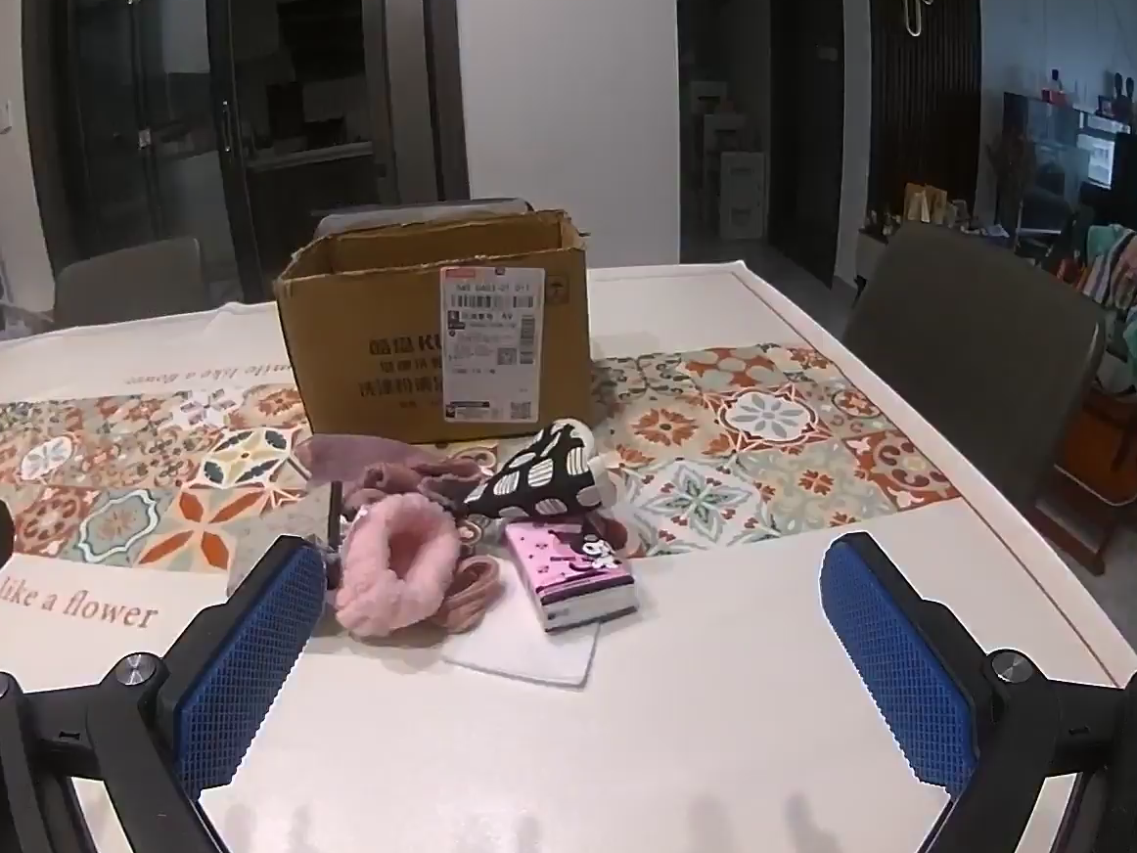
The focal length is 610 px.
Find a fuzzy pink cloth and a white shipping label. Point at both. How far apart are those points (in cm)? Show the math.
Fuzzy pink cloth: at (403, 546), depth ≈ 31.3 cm
White shipping label: at (490, 303), depth ≈ 42.4 cm
Gap across the image ≈ 14.7 cm
Depth gap = 42.4 - 31.3 = 11.1 cm
Straight-line distance = √(gap across the image² + depth gap²) = √(14.7² + 11.1²) = 18.4 cm
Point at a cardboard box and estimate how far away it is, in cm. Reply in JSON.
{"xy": [365, 321], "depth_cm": 41.8}
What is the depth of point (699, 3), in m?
3.56
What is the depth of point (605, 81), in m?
1.48
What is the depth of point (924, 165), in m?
2.35
